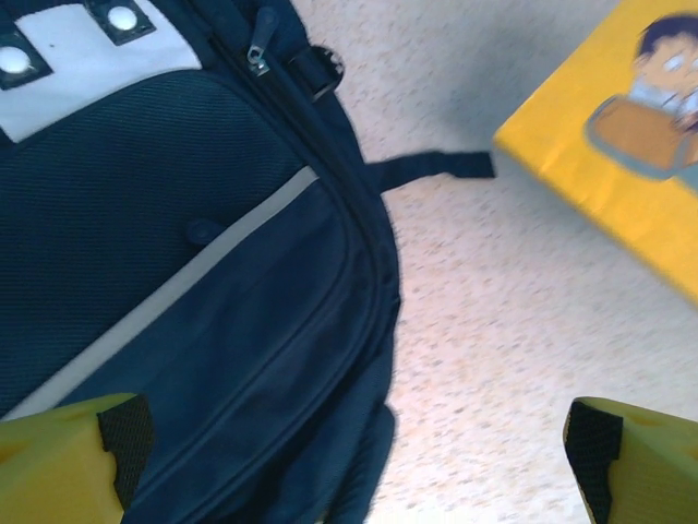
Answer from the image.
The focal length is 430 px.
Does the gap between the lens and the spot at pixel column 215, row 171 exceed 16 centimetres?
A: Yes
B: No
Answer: A: Yes
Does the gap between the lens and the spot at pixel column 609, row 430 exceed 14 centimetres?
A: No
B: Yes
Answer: A: No
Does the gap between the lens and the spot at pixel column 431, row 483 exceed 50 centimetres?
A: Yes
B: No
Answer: B: No
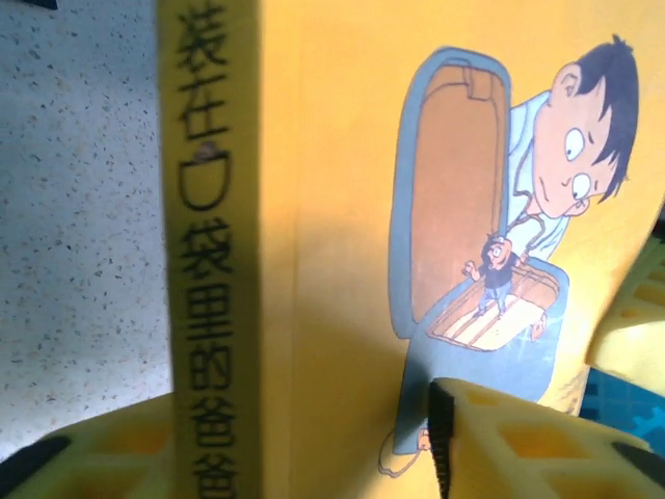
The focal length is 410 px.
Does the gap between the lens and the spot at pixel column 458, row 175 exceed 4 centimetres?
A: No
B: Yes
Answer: B: Yes
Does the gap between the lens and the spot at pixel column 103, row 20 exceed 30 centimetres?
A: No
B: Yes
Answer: A: No
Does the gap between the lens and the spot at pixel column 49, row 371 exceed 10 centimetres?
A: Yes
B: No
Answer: A: Yes
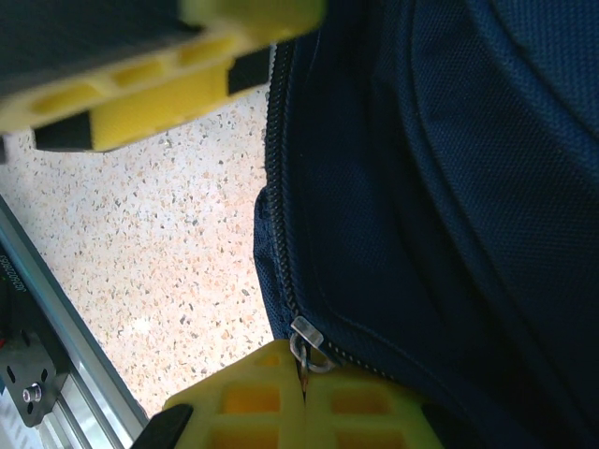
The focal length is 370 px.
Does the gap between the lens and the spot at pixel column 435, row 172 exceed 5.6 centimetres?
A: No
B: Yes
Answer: B: Yes
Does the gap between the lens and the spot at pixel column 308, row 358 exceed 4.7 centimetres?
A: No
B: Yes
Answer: B: Yes
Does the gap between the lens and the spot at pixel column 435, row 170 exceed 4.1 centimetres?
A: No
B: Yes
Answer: B: Yes
